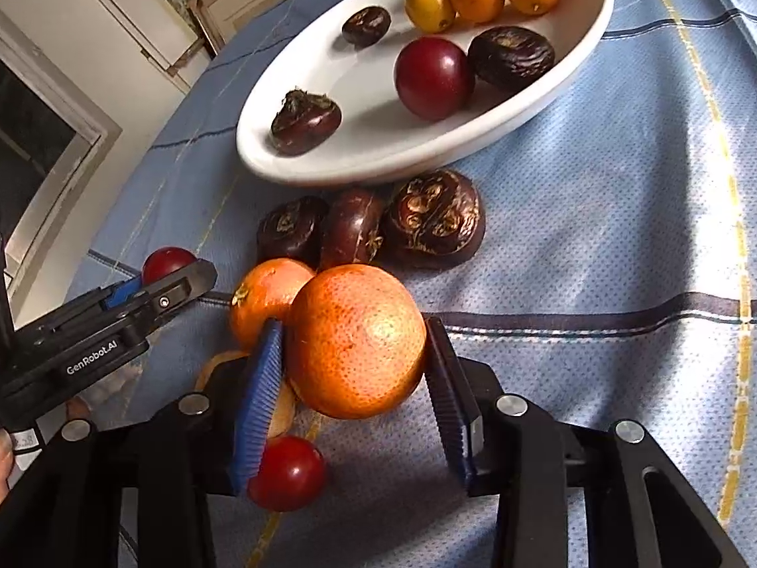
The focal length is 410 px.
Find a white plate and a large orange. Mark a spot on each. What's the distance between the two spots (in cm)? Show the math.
White plate: at (379, 142), depth ≈ 21.6 cm
Large orange: at (357, 330), depth ≈ 10.1 cm
Difference in the image plane ≈ 7.2 cm
Depth difference = 21.6 - 10.1 = 11.5 cm
Total distance = √(difference in the image plane² + depth difference²) = √(7.2² + 11.5²) = 13.6 cm
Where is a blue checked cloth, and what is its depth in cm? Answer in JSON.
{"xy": [677, 265], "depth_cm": 10.1}
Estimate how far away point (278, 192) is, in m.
0.266
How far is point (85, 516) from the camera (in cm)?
4.3
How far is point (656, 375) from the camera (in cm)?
8.7
